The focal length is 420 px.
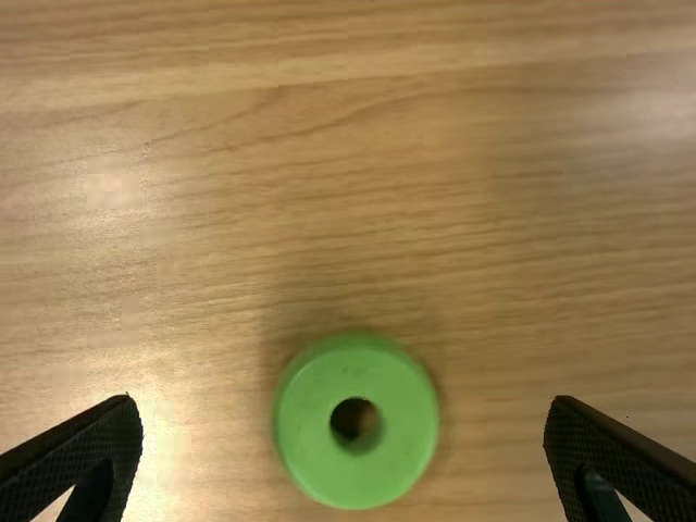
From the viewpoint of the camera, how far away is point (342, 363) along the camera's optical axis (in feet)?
0.420

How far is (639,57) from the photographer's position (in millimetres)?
161

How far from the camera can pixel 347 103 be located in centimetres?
15.6

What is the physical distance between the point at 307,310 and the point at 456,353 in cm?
5.5

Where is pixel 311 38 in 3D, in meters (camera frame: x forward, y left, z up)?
(0.158, 0.011, 0.085)

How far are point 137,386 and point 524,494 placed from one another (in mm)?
139

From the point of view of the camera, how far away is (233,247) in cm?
15.0

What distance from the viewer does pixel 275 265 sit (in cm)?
15.0

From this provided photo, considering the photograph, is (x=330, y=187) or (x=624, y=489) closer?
(x=624, y=489)

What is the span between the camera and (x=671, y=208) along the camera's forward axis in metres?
0.156

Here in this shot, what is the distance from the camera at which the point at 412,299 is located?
0.493 ft

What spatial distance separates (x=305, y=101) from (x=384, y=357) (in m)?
0.096

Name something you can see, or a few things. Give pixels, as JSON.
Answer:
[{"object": "light green ring", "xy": [315, 435]}]

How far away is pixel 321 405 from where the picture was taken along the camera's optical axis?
0.416ft

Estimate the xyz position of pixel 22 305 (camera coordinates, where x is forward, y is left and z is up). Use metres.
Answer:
(0.146, 0.112, -0.015)

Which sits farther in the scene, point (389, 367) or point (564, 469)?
point (389, 367)

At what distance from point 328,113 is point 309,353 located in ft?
0.285

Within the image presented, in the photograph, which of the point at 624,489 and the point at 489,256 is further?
the point at 489,256
